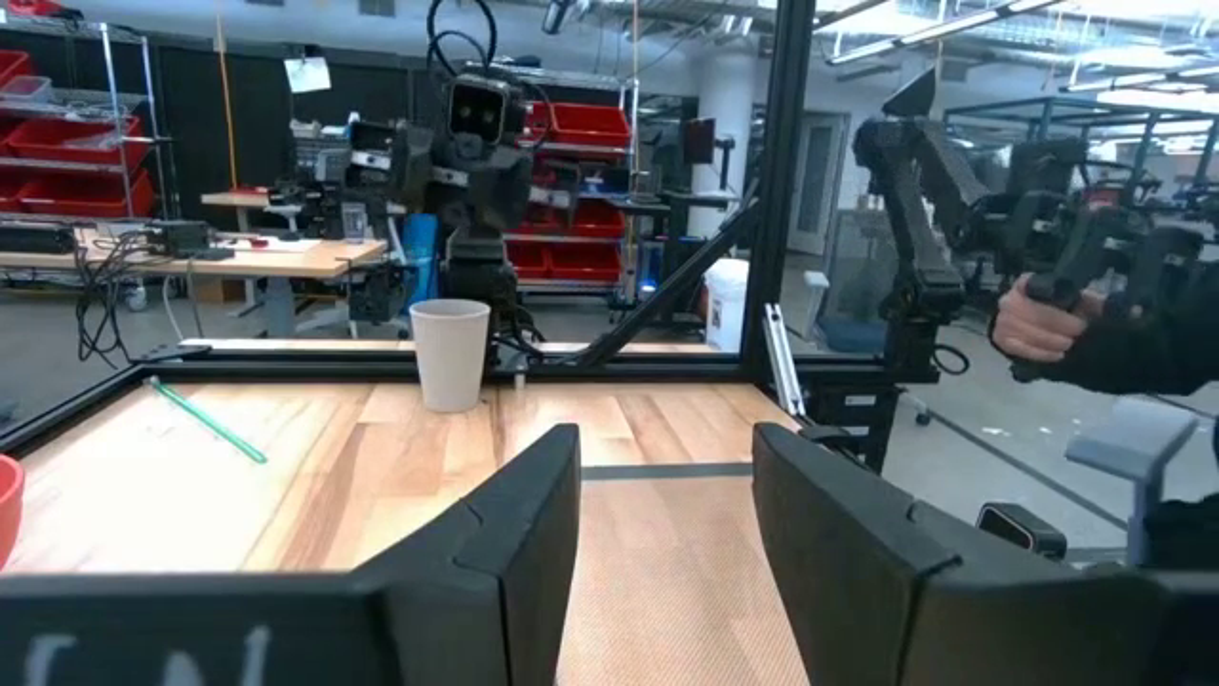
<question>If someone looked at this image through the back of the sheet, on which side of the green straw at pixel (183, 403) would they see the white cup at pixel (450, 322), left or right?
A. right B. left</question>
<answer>B</answer>
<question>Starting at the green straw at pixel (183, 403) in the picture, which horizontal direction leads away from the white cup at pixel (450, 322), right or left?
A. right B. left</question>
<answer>B</answer>
